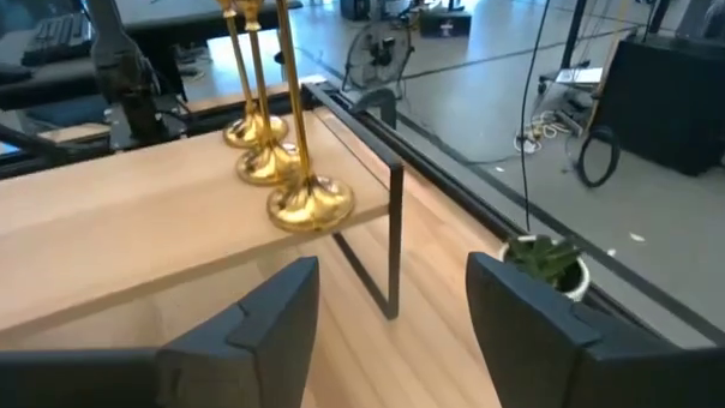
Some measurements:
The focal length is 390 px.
Distance from camera: which is greater, the point at column 551, row 210 or the point at column 531, row 28?
1) the point at column 531, row 28
2) the point at column 551, row 210
1

Which is closer to the camera if you compare the point at column 561, row 107 and the point at column 376, row 334?
1) the point at column 376, row 334
2) the point at column 561, row 107
1

Relative to the camera, is the point at column 181, row 34 farther off than the point at column 597, row 91?
1) Yes
2) No
2

Tell me the distance between the point at column 597, row 91 and the point at column 73, row 285.
1) 26 feet
2) 5 feet
3) 9 feet
4) 15 feet
3

